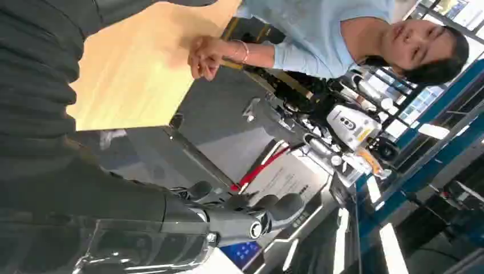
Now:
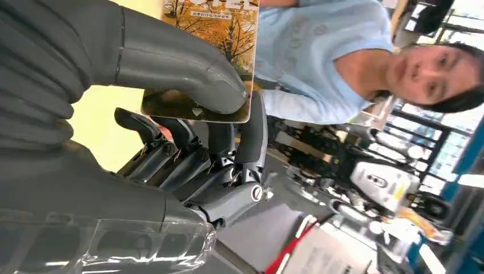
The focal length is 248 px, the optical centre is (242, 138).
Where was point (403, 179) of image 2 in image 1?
[369, 125]
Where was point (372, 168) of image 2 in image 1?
[347, 112]
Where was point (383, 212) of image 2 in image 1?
[345, 149]
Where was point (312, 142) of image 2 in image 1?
[300, 79]
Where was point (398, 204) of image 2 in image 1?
[358, 144]
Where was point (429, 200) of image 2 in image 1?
[383, 144]
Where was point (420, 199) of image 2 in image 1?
[376, 143]
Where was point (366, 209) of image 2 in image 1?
[332, 143]
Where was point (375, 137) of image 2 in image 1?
[357, 85]
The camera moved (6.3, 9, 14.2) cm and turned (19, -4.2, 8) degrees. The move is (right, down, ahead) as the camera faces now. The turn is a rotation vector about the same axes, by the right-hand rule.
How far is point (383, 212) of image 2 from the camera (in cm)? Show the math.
In image 1: (345, 149)
Lens distortion: small
Without the rotation = (345, 149) rotated by (-19, 4.2, -8) degrees = (381, 220)
Parallax in y = 220 - 212 = 8 px, too small to triangulate
Depth by eye: about 162.7 cm
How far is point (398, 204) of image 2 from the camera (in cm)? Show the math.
In image 1: (358, 144)
Lens distortion: small
Without the rotation = (358, 144) rotated by (-19, 4.2, -8) degrees = (394, 212)
Parallax in y = 212 - 204 = 8 px, too small to triangulate
Depth by eye: about 154.3 cm
